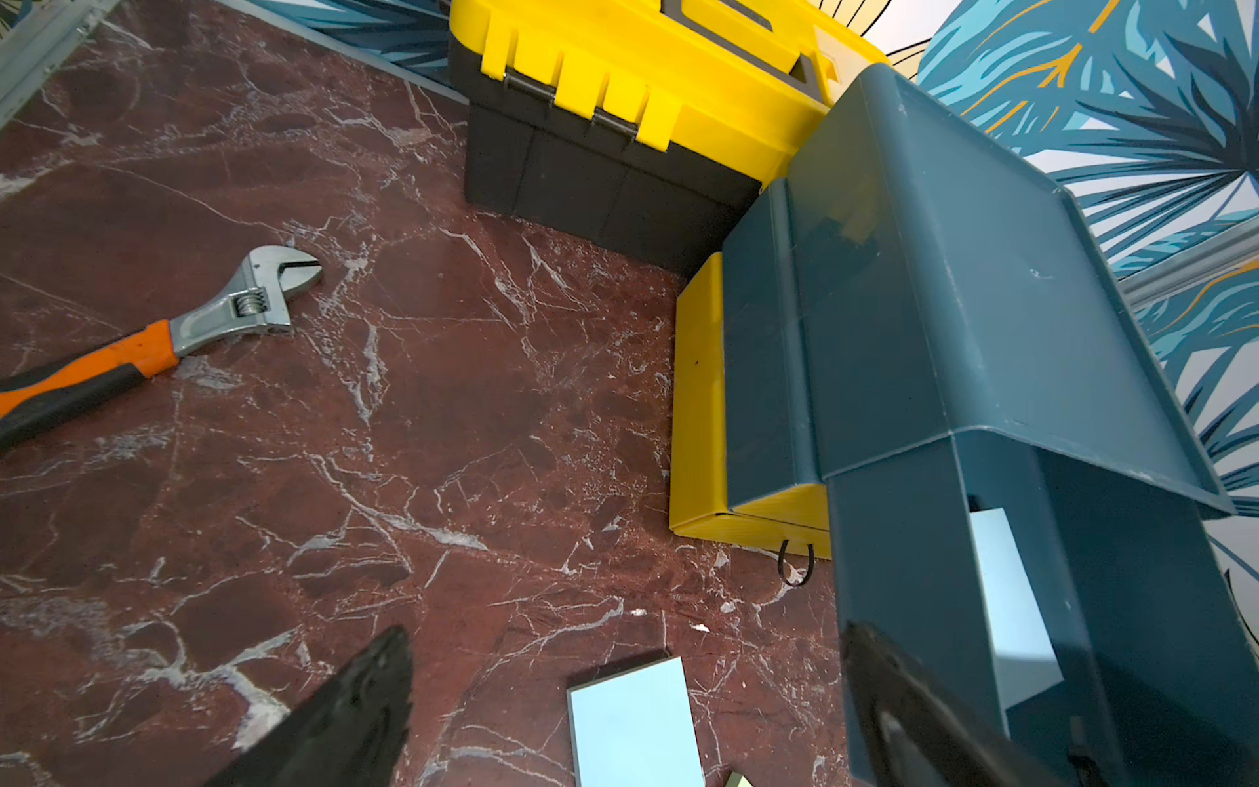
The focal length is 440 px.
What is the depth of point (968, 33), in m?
0.40
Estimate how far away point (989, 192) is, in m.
0.24
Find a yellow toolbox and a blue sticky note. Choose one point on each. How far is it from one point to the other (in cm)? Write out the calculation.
Yellow toolbox: at (789, 517), depth ≈ 27.4 cm
Blue sticky note: at (631, 723), depth ≈ 26.9 cm
Difference across the image ≈ 15.2 cm
Depth difference = 27.4 − 26.9 = 0.5 cm
Distance = √(difference across the image² + depth difference²) = √(15.2² + 0.5²) = 15.2 cm
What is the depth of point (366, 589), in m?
0.25
